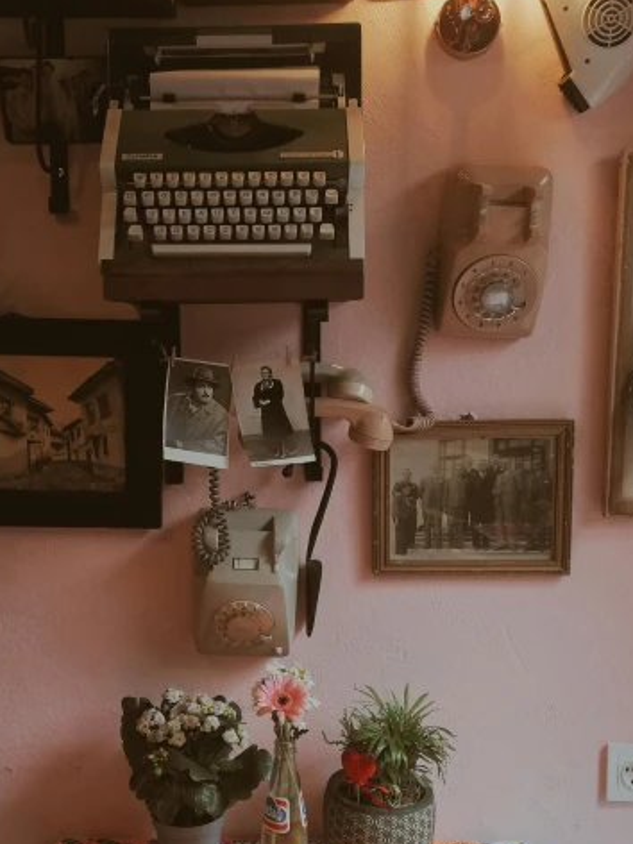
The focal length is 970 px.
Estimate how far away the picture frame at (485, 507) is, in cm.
148.4
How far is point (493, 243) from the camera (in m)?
1.380
